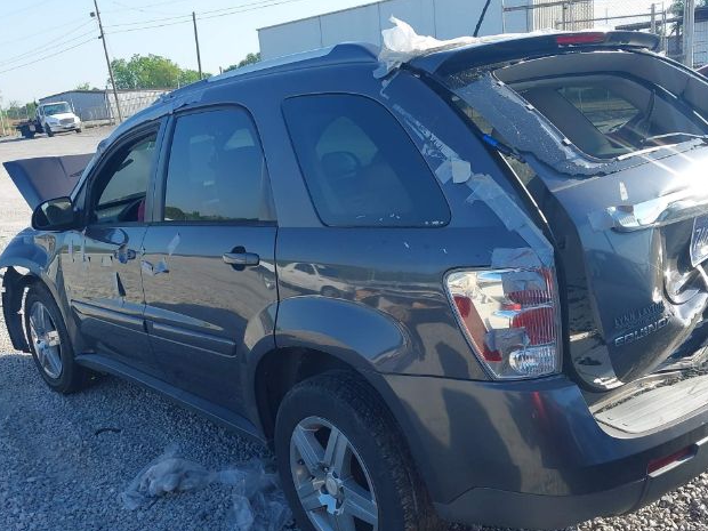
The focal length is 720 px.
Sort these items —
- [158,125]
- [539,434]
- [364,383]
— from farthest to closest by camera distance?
[158,125] → [364,383] → [539,434]

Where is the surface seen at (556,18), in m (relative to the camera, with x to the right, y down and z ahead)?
(6.03, -7.34, 21.35)

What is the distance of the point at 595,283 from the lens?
2.13m

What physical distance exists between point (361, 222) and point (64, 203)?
102 inches

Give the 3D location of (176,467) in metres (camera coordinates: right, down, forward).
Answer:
(-0.87, 0.99, 3.58)

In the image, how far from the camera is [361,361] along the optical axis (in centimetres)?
243

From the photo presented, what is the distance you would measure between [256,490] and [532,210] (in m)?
1.98

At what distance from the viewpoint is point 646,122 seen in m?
3.18

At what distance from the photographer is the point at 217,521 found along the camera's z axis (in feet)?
10.6

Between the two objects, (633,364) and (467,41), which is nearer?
(633,364)

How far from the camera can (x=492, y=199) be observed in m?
2.14

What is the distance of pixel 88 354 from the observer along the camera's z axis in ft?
14.9

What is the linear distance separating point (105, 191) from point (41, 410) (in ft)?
5.13

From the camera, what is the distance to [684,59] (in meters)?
12.3

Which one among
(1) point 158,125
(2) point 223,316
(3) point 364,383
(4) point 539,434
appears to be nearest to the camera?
(4) point 539,434

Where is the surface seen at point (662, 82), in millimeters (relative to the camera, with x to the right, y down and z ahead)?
(1389, -821, 3207)

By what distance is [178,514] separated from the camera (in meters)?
3.34

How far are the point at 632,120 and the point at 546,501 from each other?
1855 millimetres

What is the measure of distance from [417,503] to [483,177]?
3.64 ft

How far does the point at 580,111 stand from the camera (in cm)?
313

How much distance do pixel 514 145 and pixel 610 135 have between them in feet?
3.34

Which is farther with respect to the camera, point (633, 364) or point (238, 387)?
point (238, 387)

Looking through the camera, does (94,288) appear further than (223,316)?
Yes
